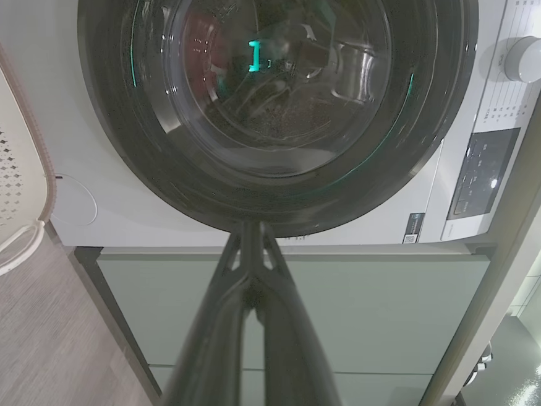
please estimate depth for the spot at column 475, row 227 0.533 meters.
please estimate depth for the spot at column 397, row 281 0.596 meters.
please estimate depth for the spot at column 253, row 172 0.491 meters.
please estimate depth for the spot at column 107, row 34 0.358 meters.
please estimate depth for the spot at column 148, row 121 0.416 meters.
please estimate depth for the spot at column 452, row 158 0.459 meters.
